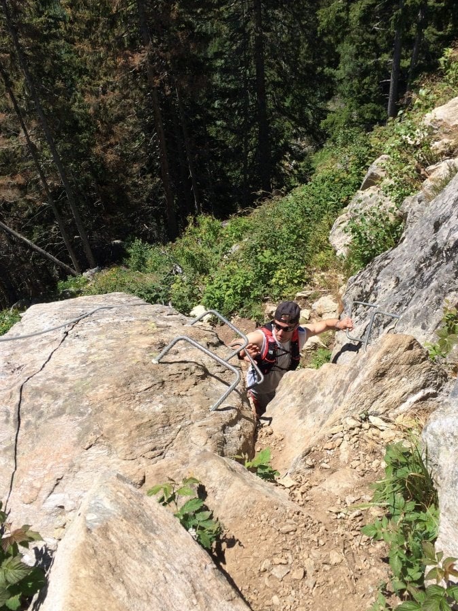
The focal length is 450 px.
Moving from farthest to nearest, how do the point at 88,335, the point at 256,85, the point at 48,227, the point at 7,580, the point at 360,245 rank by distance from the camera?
the point at 48,227
the point at 256,85
the point at 360,245
the point at 88,335
the point at 7,580

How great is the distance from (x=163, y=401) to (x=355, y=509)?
71.9 inches

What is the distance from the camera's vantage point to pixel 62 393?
3.99 metres

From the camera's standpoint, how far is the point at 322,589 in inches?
98.0

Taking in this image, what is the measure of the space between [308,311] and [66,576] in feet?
18.3

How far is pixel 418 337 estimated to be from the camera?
412 cm

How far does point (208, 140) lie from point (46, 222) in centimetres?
1032

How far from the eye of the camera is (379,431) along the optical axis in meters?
3.35

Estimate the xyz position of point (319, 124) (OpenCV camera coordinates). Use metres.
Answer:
(4.43, -8.79, 22.16)

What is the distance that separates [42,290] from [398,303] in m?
24.9

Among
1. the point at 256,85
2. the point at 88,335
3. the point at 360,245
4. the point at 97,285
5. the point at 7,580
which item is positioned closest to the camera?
the point at 7,580

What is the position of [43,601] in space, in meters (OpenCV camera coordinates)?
(-0.90, 1.45, 2.20)

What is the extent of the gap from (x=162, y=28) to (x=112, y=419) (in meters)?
18.4

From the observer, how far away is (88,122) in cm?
2227

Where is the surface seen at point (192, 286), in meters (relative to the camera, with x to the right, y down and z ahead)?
(-0.80, -0.42, 9.99)

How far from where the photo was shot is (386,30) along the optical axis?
1667 cm

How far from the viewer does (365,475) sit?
10.2ft

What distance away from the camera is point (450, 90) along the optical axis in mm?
9533

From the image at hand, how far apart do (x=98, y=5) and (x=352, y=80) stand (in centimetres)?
1189

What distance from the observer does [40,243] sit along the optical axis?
24901mm

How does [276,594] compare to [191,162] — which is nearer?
[276,594]

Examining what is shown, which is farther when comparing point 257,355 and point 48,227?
point 48,227
